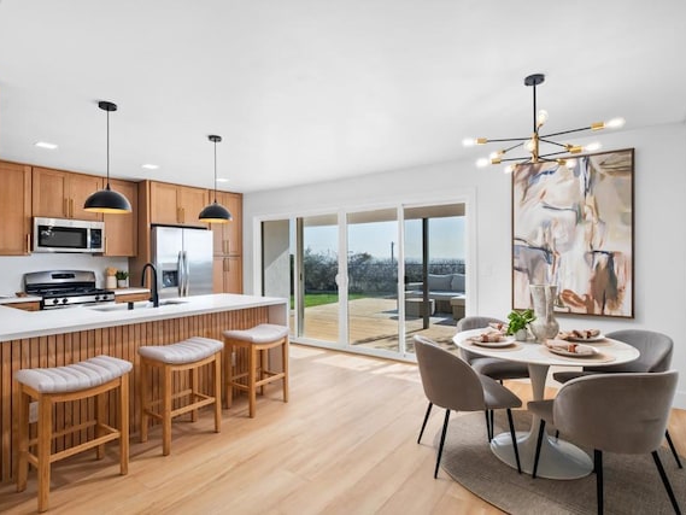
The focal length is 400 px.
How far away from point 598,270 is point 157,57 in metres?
3.75

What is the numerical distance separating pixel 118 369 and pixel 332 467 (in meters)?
1.37

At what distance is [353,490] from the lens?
7.11 feet

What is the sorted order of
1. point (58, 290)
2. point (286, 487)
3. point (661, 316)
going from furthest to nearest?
point (58, 290), point (661, 316), point (286, 487)

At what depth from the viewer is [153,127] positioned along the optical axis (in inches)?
128

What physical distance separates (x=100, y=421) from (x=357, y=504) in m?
1.69

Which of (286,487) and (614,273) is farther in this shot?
(614,273)

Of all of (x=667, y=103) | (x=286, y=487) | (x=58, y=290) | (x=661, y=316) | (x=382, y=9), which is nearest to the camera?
(x=382, y=9)

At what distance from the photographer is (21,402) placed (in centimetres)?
212

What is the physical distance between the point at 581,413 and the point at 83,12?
292cm

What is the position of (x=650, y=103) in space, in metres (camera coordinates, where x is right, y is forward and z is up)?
(2.16, 2.84, 1.08)

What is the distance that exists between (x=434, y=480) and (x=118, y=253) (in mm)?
4778

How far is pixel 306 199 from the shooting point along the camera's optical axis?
18.8 ft

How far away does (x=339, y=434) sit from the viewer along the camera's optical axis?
112 inches

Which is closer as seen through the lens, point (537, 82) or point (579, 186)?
point (537, 82)

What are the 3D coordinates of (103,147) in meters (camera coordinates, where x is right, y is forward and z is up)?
(-2.32, 3.81, 1.06)

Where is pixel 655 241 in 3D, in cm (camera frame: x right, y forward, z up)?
(259, 336, 13)

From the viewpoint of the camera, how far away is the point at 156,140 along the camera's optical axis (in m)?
3.60

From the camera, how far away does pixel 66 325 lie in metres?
2.30

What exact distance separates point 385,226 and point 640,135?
2.64m

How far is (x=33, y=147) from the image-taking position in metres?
3.77

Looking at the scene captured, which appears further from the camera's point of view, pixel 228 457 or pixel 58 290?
pixel 58 290

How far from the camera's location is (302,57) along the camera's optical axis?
2163mm
